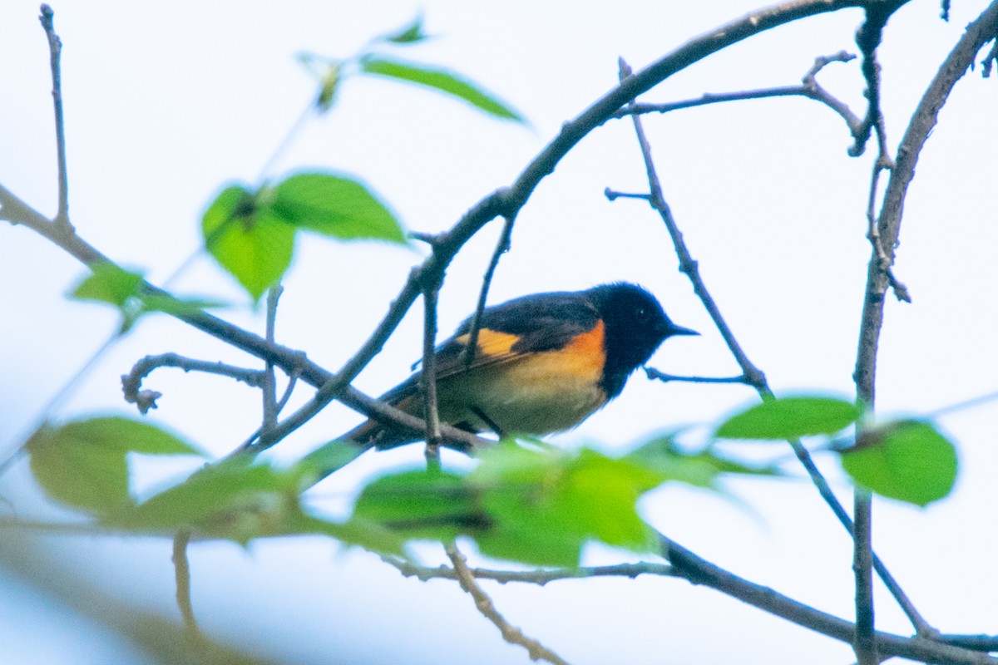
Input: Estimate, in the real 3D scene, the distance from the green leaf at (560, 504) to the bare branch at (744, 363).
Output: I get 0.204 m.
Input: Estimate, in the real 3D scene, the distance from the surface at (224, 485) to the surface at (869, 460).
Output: I get 0.152 m.
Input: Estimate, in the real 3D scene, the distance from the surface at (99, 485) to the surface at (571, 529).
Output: I get 0.112 m.
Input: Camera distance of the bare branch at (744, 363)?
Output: 0.570 m, roughly.
